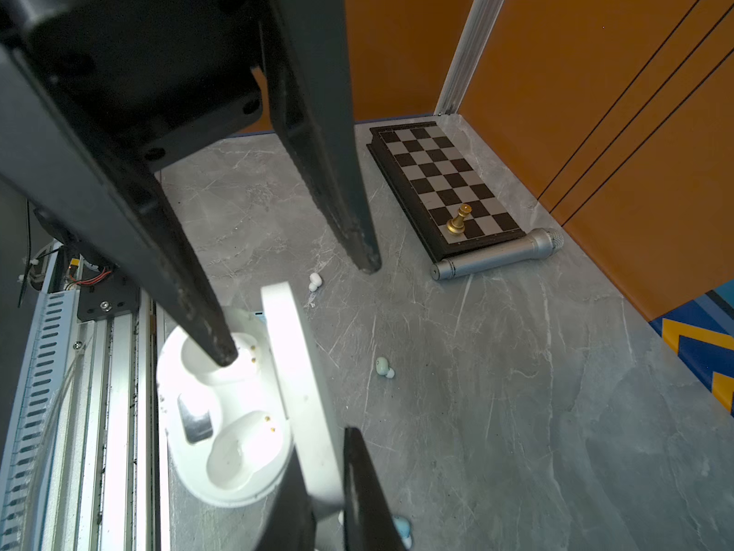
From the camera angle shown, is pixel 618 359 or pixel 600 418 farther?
pixel 618 359

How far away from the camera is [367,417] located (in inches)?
14.82

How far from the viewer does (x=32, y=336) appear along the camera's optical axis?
0.335 metres

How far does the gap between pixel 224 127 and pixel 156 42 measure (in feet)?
0.142

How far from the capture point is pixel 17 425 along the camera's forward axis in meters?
0.290

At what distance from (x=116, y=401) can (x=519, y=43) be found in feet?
2.936

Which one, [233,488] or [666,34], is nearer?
[233,488]

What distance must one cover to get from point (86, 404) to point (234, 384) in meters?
0.366

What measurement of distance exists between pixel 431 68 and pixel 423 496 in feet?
2.652

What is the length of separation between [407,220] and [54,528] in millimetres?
570

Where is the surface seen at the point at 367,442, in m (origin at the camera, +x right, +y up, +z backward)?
(-0.002, -0.179, -0.362)

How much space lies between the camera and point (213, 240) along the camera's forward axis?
464 millimetres

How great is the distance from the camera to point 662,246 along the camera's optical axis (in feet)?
1.759

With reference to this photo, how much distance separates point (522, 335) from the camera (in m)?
0.487

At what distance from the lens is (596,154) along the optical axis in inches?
22.97

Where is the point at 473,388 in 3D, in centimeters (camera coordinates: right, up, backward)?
(13.4, -13.6, -42.6)

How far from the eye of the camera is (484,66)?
74.5 centimetres

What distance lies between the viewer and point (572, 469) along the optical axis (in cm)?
39.9

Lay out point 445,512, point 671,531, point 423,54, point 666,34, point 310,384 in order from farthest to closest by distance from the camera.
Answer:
point 423,54 → point 666,34 → point 671,531 → point 445,512 → point 310,384

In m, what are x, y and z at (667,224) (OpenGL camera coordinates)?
(0.447, 0.073, -0.525)

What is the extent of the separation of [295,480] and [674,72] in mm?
675

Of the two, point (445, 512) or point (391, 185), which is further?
point (391, 185)

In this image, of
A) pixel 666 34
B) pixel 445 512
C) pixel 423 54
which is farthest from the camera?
pixel 423 54
